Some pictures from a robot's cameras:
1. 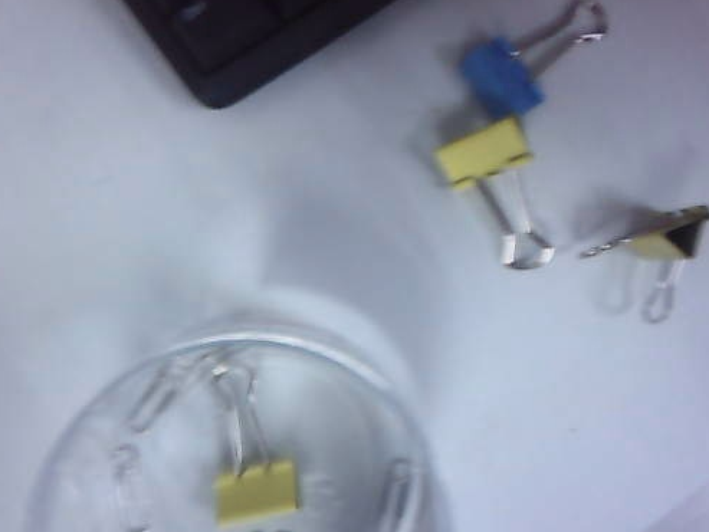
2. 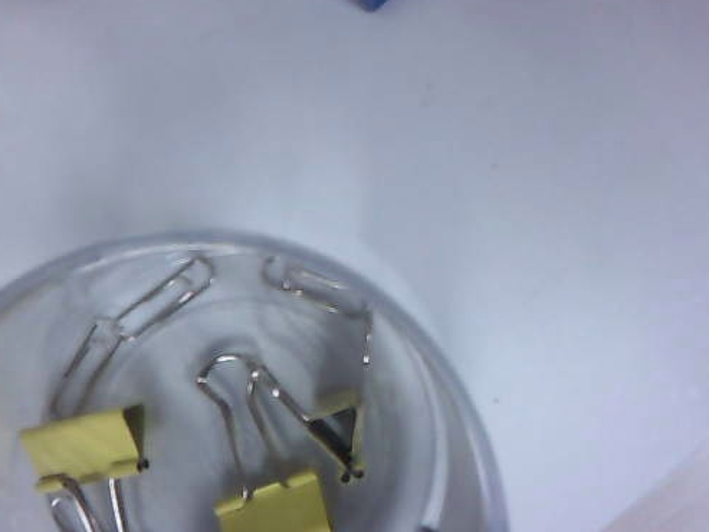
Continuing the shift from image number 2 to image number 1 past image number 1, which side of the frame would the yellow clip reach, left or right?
right
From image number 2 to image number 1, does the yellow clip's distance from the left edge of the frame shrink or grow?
grow
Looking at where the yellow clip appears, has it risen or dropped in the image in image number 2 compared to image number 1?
dropped
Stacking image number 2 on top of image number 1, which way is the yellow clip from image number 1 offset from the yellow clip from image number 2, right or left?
right
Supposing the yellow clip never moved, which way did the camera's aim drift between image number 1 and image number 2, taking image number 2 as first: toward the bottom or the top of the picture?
the bottom
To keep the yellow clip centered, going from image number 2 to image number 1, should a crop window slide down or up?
up
